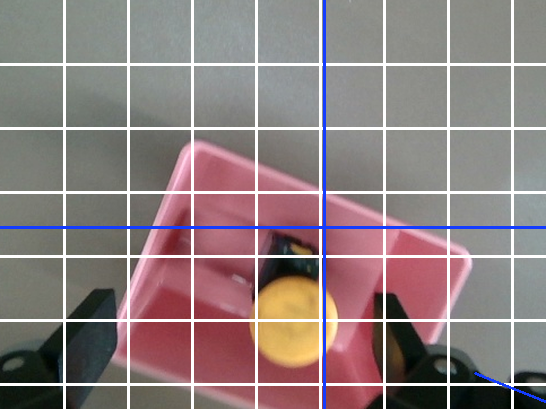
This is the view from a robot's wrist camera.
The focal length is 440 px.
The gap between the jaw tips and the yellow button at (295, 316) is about 3.6cm.
